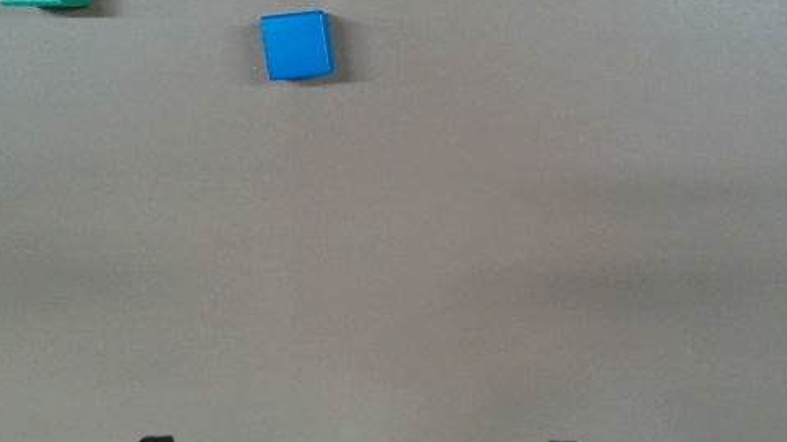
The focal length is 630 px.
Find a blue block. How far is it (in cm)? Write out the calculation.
Position in the image: (299, 53)
Opposite edges: (265, 50), (331, 40)
Size in the image = √((331 - 265)² + (50 - 40)²) = 67 px
Actual size ≈ 5.2 cm
Depth = focal length × actual size / size in the image = 630 × 5.2 / 67 = 48.9 cm
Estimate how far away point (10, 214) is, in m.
0.575
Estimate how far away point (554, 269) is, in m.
0.604
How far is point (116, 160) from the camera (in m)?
0.564
